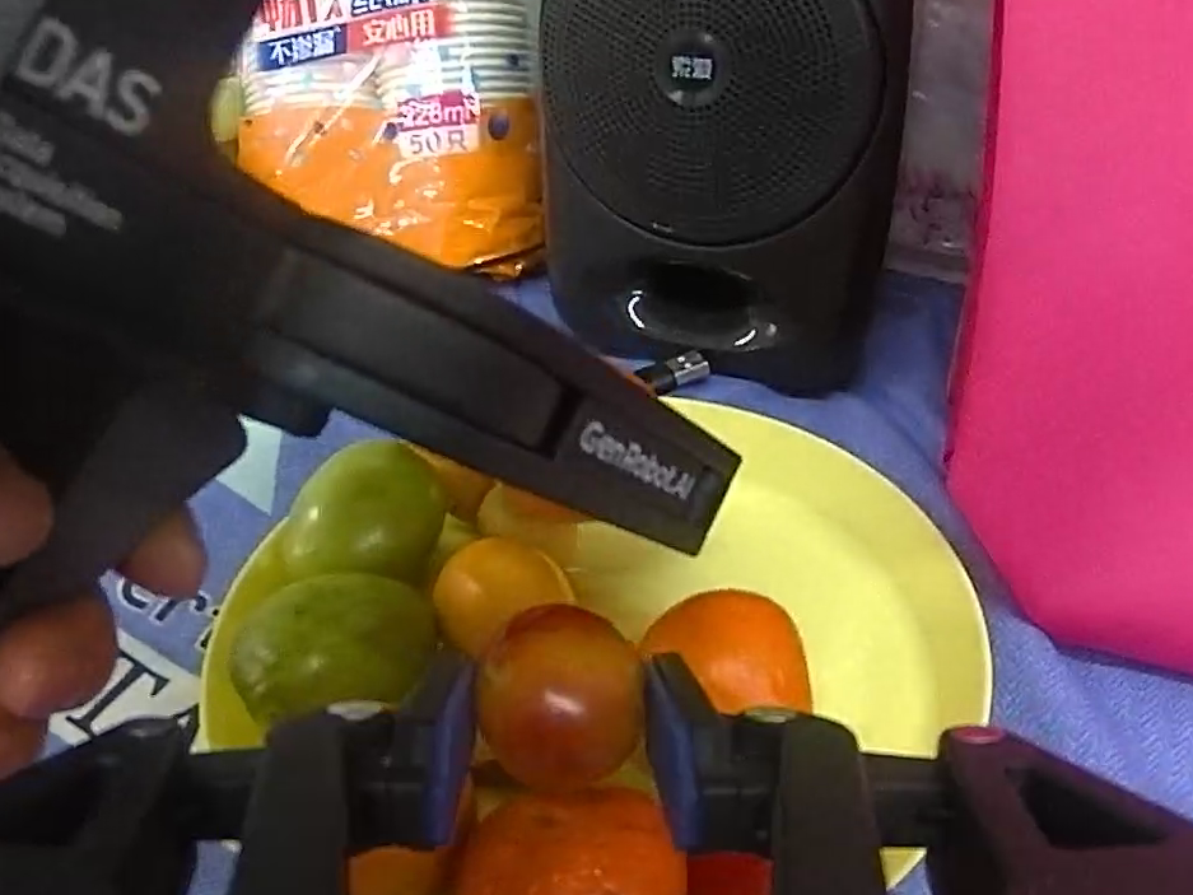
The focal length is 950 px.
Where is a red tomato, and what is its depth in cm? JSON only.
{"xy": [562, 684], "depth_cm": 13.1}
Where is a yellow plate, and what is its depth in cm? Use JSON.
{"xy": [810, 528], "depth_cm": 25.7}
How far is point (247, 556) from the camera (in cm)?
23.9
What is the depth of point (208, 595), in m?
0.25
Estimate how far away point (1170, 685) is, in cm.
20.4
